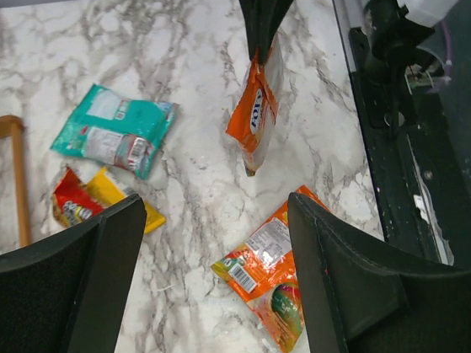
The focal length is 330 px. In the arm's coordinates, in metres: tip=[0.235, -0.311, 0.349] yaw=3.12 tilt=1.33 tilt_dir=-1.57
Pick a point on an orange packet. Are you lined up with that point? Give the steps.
Orange packet: at (259, 269)
Spot straight below the gripper: (252, 276)
Offset right in the picture ≈ 0.009 m
Offset up in the picture ≈ 0.008 m
Picture right, in the arm's axes = (cos(yaw), sin(yaw)) = (cos(3.12), sin(3.12)) = (-1.000, 0.022)
Picture up, in the arm's axes = (-sin(yaw), cos(yaw)) = (-0.022, -1.000)
Move = offset right · picture right + offset up · picture up = 0.009 · (-1.000, 0.022) + 0.008 · (-0.022, -1.000) = (-0.009, -0.008) m
Goal = tip + move = (0.235, -0.311) + (-0.009, -0.008) = (0.226, -0.319) m
Distance to move = √((-0.009)² + (-0.008)²) = 0.012 m
Lined up (within 0.02 m)? 0.012 < 0.02, so yes
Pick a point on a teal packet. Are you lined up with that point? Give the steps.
Teal packet: at (113, 130)
Spot straight below the gripper: (252, 276)
Offset right in the picture ≈ -0.205 m
Offset up in the picture ≈ 0.218 m
Picture right, in the arm's axes = (cos(yaw), sin(yaw)) = (cos(3.12), sin(3.12)) = (-1.000, 0.022)
Picture up, in the arm's axes = (-sin(yaw), cos(yaw)) = (-0.022, -1.000)
Move = offset right · picture right + offset up · picture up = -0.205 · (-1.000, 0.022) + 0.218 · (-0.022, -1.000) = (0.200, -0.223) m
Goal = tip + move = (0.235, -0.311) + (0.200, -0.223) = (0.435, -0.534) m
Distance to move = √(0.200² + (-0.223)²) = 0.300 m
Lined up (within 0.02 m)? 0.300 ≥ 0.02, so no
